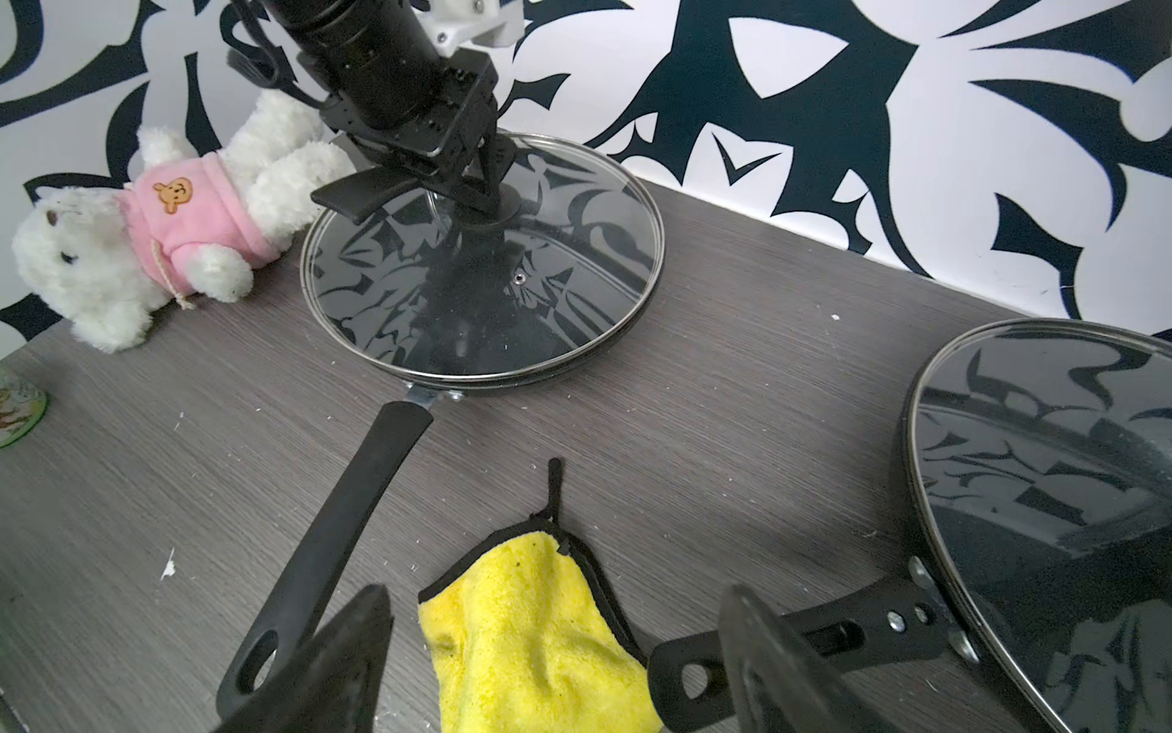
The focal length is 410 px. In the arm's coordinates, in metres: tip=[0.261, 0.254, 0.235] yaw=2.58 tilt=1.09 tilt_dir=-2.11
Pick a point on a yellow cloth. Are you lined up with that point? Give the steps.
Yellow cloth: pixel (535, 670)
Where the gripper would land if it went straight down: (578, 655)
Gap right in the picture ≈ -0.026 m
Gap up in the picture ≈ -0.008 m
Picture right, in the arm's axes = (cos(yaw), sin(yaw)) = (cos(2.58), sin(2.58)) = (-0.846, 0.533)
Picture up, in the arm's axes = (-sin(yaw), cos(yaw)) = (-0.533, -0.846)
Move = gap right * picture right + gap up * picture up = -0.026 * (-0.846, 0.533) + (-0.008) * (-0.533, -0.846) = (0.026, -0.007) m
Target = tip + move = (0.261, 0.254) + (0.026, -0.007) = (0.287, 0.247) m
Distance to move = sqrt(0.026^2 + (-0.007)^2) = 0.027 m
Lined up (within 0.02 m)? 0.027 >= 0.02, so no
